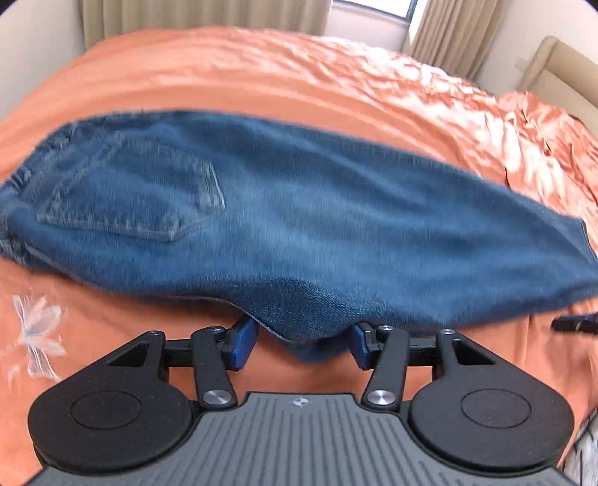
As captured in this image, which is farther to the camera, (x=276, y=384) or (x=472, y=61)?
(x=472, y=61)

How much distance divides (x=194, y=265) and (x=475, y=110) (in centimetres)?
84.1

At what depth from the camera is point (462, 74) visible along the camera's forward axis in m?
1.45

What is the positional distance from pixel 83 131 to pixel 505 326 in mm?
493

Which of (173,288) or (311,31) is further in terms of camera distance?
(311,31)

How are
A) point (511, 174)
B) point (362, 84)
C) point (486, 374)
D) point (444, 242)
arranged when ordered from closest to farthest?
1. point (486, 374)
2. point (444, 242)
3. point (511, 174)
4. point (362, 84)

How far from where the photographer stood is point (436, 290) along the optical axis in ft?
0.65

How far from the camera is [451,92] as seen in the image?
64.5 centimetres

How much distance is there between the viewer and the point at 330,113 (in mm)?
367

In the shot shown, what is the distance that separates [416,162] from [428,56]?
170.4 centimetres

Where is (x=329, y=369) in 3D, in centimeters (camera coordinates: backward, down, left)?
(-16.4, 7.2, -1.8)

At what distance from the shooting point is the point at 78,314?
0.15m

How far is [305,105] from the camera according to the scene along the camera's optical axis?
365mm

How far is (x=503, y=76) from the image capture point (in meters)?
1.24

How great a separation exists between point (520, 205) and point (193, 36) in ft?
3.01

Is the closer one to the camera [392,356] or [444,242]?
[392,356]

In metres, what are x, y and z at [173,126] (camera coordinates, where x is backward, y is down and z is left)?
(-0.258, -0.136, 0.135)

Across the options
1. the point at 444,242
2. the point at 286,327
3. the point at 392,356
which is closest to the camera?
the point at 392,356

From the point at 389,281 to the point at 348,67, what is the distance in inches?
23.50

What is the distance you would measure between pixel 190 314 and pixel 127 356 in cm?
9.5

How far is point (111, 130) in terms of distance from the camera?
0.780 ft

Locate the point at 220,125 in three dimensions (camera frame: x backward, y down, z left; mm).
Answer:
(-261, -132, 82)

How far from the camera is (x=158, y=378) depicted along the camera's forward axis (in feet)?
0.21
